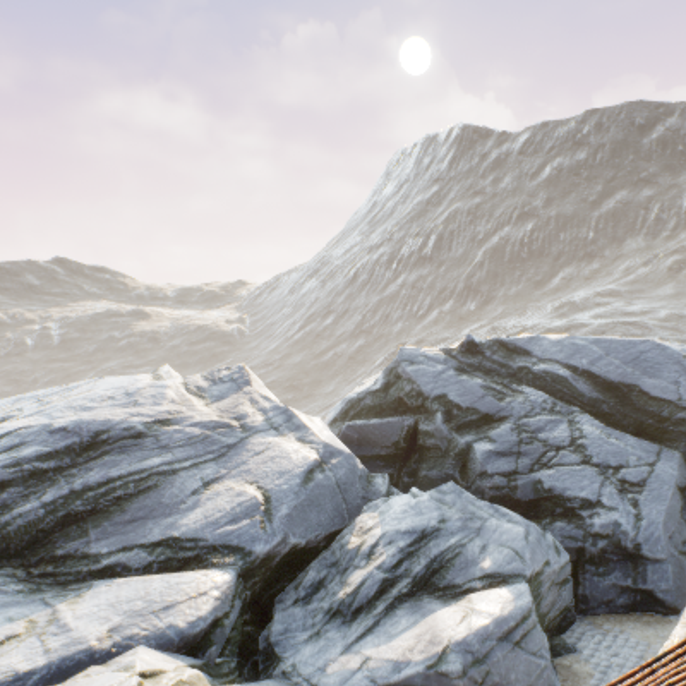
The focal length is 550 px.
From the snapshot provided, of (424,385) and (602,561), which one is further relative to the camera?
(424,385)

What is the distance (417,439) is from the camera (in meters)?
19.9

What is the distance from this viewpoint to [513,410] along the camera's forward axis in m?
17.9

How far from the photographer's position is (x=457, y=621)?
33.4 feet

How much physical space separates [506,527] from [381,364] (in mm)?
64344

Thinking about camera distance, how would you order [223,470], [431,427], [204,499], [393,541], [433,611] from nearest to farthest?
1. [433,611]
2. [393,541]
3. [204,499]
4. [223,470]
5. [431,427]

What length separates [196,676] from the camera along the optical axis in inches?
360

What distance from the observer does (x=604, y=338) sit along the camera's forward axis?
66.8ft

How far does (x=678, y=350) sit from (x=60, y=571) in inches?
821

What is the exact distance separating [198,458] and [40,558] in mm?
4236

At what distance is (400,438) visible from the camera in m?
19.6

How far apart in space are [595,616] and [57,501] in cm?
1403

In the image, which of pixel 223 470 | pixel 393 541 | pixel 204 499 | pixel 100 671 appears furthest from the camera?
pixel 223 470

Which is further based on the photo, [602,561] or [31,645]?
[602,561]

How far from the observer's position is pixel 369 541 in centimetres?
1320

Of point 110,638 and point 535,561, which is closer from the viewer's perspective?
point 110,638

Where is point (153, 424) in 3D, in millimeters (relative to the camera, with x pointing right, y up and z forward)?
(-5422, -2533, 16995)

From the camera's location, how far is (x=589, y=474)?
48.9 ft

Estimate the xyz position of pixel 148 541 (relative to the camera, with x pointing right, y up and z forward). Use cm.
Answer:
(-440, -467, 1307)

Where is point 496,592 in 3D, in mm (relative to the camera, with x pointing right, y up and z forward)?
(3251, -5300, 10732)

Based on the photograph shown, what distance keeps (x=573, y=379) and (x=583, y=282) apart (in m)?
60.9

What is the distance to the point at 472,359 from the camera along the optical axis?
21.1m

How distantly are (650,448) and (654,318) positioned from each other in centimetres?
3869
